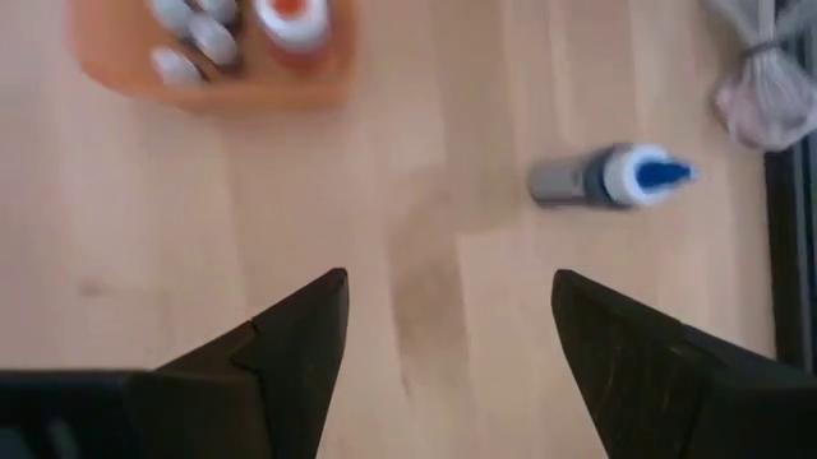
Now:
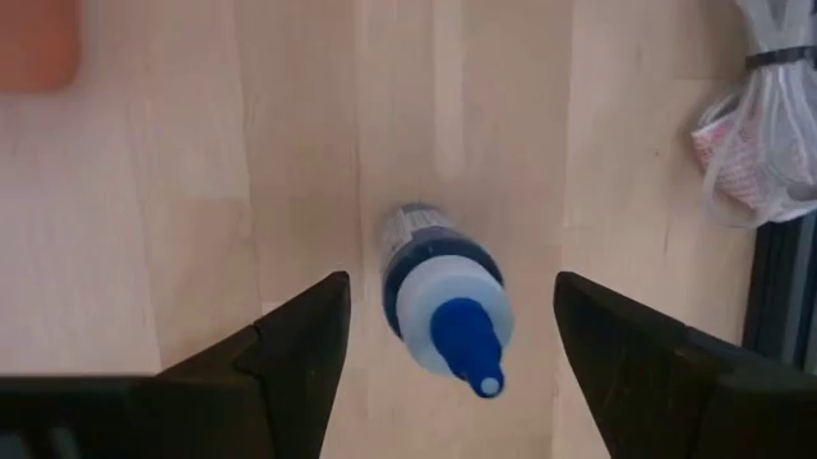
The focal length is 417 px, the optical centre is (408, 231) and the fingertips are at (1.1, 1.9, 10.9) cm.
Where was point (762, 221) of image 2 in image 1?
[768, 149]
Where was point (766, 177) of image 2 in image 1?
[766, 121]
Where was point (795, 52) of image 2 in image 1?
[770, 44]
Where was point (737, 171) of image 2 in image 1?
[747, 119]
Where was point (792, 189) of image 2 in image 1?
[785, 123]
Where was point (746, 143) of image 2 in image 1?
[749, 102]
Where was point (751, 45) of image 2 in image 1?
[742, 43]
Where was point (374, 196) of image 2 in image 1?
[525, 158]
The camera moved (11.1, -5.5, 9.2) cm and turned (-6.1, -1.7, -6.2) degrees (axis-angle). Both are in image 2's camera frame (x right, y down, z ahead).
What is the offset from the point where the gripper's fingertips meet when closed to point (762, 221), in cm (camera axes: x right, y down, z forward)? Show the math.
In image 1: (768, 149)
Lens distortion: small
Corrected for the turn = (768, 149) rotated by (6.1, 1.7, 6.2) degrees = (808, 141)
Disparity in y = 141 - 221 = -80 px
Pixels from centre = 141 - 231 = -90 px
Depth = (focal length × move down - pixels from centre × move ahead) / disparity = (417 × (-5.5) - (-90) × 9.2) / (-80) = (-2293.5 - (-828)) / (-80) = -1465.5 / (-80) = 18.3 cm
Right of the camera ≈ 15.8 cm
Down from the camera ≈ -0.5 cm
Offset = (right, down, depth) - fingertips = (15.8, -0.5, 18.3) - (1.1, 1.9, 10.9) = (14.7, -2.4, 7.4) cm
Between the fingers? no
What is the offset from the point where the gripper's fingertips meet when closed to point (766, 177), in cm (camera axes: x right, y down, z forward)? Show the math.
In image 1: (766, 121)
Lens distortion: small
Corrected for the turn = (766, 121) rotated by (6.1, 1.7, 6.2) degrees = (812, 111)
Disparity in y = 111 - 177 = -66 px
Pixels from centre = 111 - 231 = -120 px
Depth = (focal length × move down - pixels from centre × move ahead) / disparity = (417 × (-5.5) - (-120) × 9.2) / (-66) = (-2293.5 - (-1104)) / (-66) = -1189.5 / (-66) = 18.0 cm
Right of the camera ≈ 15.7 cm
Down from the camera ≈ -2.4 cm
Offset = (right, down, depth) - fingertips = (15.7, -2.4, 18.0) - (1.1, 1.9, 10.9) = (14.6, -4.3, 7.1) cm
Between the fingers? no
